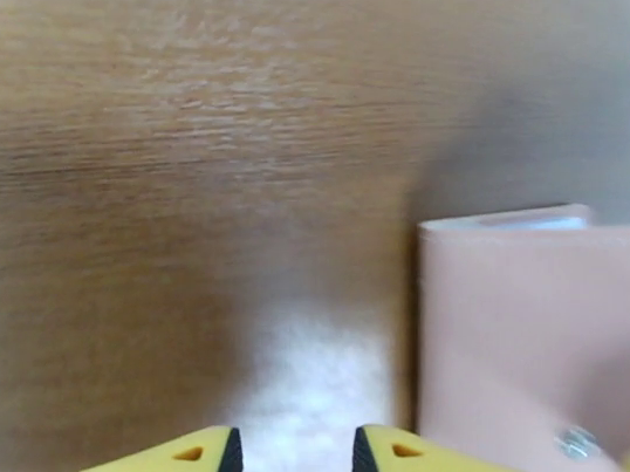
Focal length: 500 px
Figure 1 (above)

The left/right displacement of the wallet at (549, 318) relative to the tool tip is 5cm to the right.
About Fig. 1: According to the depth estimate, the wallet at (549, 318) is 10cm from the camera.
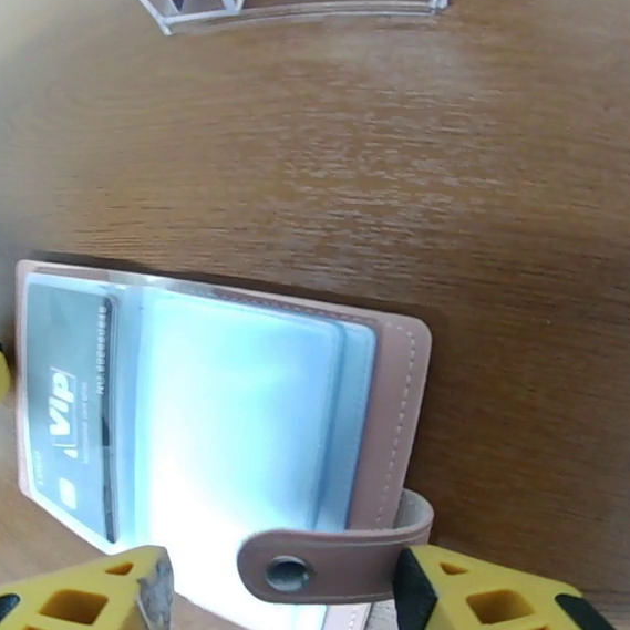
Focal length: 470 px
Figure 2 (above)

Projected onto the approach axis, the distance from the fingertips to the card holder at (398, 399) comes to 3cm.
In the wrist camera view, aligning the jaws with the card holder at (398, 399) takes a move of 2cm to the right and 2cm up.
